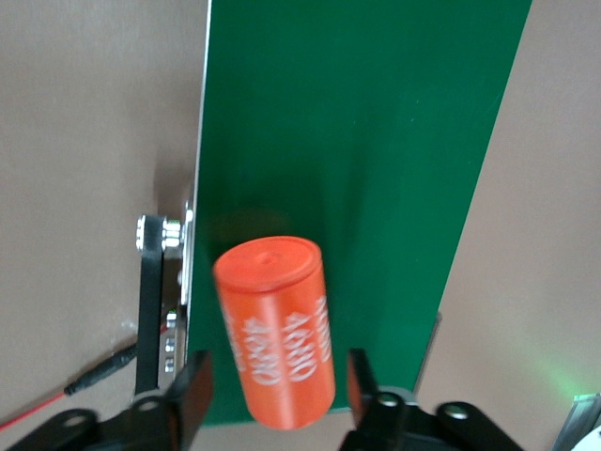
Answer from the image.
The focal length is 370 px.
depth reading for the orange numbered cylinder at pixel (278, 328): 14.5 cm
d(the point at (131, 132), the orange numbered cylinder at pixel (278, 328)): 14.3 cm
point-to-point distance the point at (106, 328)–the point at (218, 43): 19.7 cm
